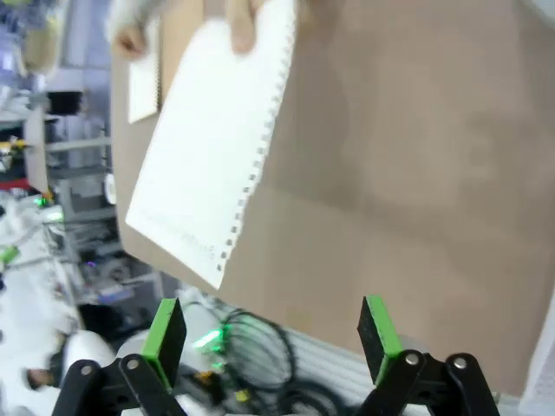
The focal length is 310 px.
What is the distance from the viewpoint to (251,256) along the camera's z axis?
47.0 centimetres

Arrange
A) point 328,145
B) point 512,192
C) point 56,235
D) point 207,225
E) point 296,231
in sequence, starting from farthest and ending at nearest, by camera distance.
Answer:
point 56,235
point 296,231
point 328,145
point 512,192
point 207,225

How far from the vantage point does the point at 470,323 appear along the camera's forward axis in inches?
10.98

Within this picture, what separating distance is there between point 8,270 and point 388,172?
255.6 centimetres

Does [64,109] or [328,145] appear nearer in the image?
[328,145]

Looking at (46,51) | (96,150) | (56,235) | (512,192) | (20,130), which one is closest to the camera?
(512,192)

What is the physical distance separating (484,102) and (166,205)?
29.8 cm

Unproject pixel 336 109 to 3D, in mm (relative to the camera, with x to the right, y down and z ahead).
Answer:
(67, -122, 338)

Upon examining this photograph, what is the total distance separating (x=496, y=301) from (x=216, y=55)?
355 mm

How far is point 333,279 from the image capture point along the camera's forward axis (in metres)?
0.38

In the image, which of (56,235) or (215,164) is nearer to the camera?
(215,164)

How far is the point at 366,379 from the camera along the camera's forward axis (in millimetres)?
547

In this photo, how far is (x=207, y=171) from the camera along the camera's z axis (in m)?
0.22

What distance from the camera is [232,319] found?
75.6 centimetres

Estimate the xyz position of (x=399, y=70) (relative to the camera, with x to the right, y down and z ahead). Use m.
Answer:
(0.125, -0.151, 0.283)

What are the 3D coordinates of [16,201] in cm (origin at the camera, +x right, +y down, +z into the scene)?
(-193.2, -11.9, 175.3)

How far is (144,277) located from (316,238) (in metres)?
2.78

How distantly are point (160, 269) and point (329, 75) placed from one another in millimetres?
541

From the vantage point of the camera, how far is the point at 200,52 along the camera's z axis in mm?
254

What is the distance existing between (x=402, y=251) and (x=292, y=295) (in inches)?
6.91

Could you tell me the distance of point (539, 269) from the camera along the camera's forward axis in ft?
0.74

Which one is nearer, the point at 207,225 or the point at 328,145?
the point at 207,225

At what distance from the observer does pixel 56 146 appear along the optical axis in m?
1.60
